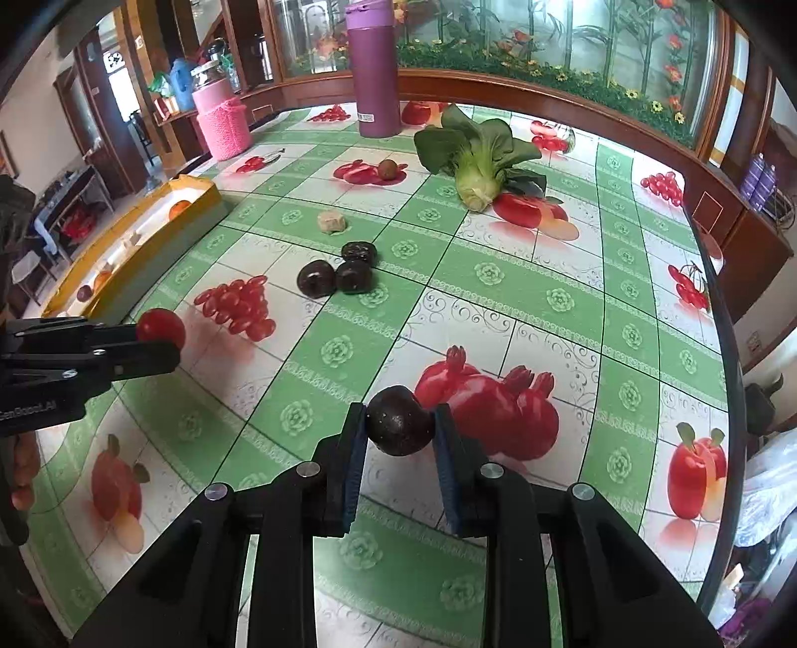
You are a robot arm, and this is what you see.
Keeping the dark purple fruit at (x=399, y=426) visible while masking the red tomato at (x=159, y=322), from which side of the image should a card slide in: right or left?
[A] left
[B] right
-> [A]
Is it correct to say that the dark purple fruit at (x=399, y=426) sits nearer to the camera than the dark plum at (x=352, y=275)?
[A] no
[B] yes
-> [B]
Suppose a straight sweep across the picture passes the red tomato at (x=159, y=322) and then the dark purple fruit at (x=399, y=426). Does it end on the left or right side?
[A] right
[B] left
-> [A]
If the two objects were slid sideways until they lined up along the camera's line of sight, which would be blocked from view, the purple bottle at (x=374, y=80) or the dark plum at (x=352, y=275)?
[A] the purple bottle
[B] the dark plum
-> [A]
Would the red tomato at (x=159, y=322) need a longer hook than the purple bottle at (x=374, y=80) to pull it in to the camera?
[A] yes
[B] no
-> [B]
